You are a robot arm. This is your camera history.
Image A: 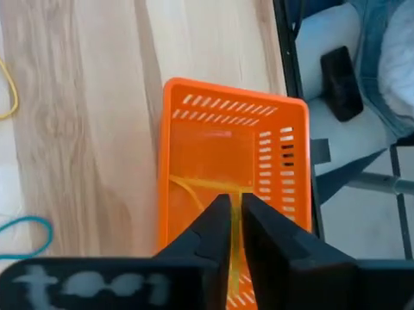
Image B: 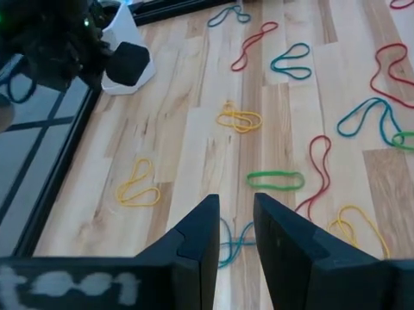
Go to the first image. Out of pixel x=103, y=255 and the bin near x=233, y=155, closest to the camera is pixel x=103, y=255.
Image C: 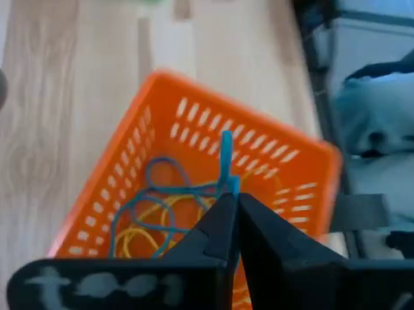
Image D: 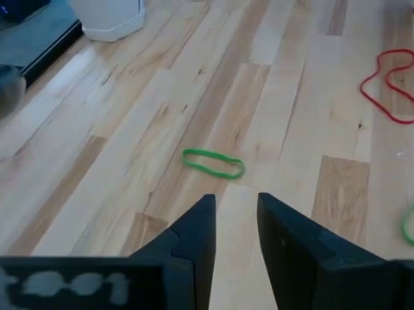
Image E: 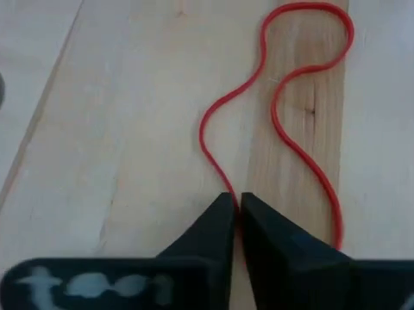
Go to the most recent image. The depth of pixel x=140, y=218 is 97mm.
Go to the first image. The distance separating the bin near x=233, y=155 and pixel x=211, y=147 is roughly 21mm.
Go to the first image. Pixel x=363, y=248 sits 1436mm from the camera.
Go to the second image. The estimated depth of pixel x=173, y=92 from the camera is 544mm.
